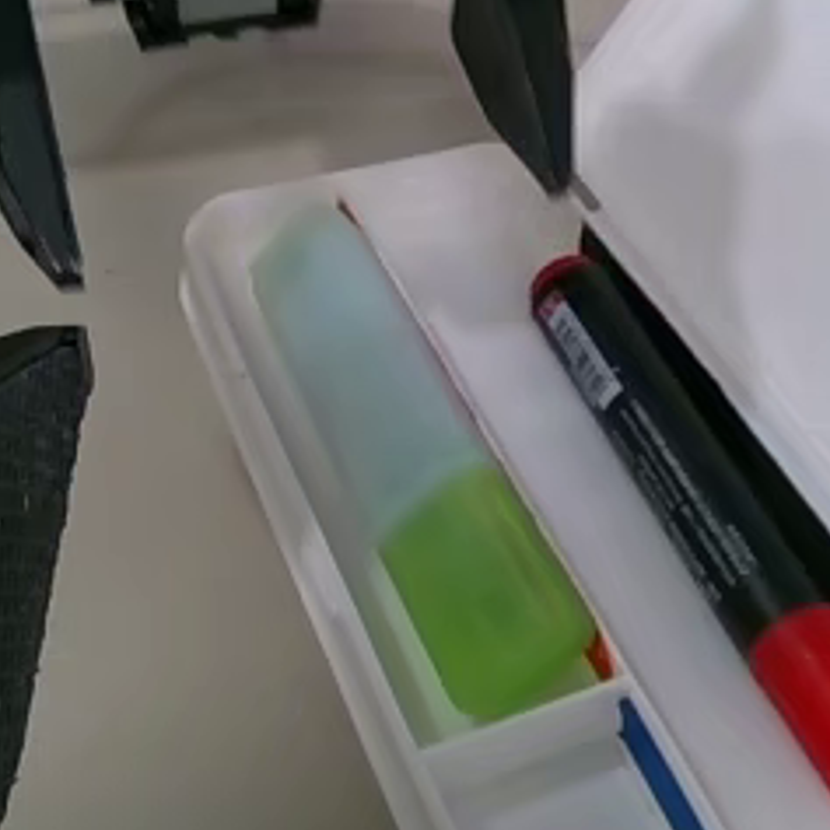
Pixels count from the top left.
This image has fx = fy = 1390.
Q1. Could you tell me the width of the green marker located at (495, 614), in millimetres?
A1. 28

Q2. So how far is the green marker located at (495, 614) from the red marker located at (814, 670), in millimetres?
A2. 54

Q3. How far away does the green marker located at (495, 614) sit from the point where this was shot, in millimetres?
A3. 238

